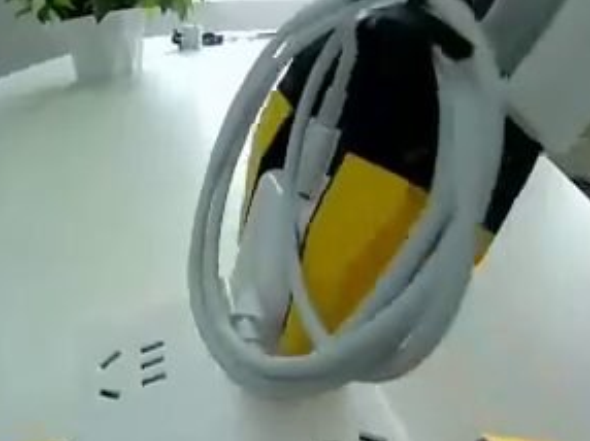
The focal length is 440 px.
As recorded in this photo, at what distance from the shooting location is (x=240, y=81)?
0.62 meters

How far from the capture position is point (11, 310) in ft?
0.58

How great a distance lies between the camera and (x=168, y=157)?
348 mm

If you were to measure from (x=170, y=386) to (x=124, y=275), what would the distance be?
110 millimetres

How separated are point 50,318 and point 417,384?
16.3 centimetres

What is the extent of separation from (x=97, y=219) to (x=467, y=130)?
24.8cm

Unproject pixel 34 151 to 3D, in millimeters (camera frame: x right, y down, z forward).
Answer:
(-260, -73, 378)

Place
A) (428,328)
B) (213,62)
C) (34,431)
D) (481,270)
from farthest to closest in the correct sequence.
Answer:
(213,62), (481,270), (34,431), (428,328)

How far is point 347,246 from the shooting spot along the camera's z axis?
0.251 ft

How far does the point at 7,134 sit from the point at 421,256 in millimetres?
540

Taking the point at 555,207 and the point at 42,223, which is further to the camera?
the point at 555,207

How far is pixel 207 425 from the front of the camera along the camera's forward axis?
0.10 m

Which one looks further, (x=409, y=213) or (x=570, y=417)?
(x=570, y=417)

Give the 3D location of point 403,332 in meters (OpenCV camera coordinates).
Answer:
(0.017, 0.017, 0.066)

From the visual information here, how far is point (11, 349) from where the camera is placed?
156 millimetres

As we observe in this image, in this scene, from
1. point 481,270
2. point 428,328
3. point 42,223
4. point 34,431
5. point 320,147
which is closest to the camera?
point 428,328

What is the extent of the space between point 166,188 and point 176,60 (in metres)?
0.65

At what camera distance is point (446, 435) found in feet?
0.43

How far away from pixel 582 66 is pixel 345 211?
4.8 centimetres

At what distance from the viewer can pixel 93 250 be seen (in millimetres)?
226

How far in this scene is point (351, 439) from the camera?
97mm

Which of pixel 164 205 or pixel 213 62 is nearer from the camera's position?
pixel 164 205

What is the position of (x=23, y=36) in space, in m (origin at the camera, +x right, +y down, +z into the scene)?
(-1.480, -1.063, 1.930)
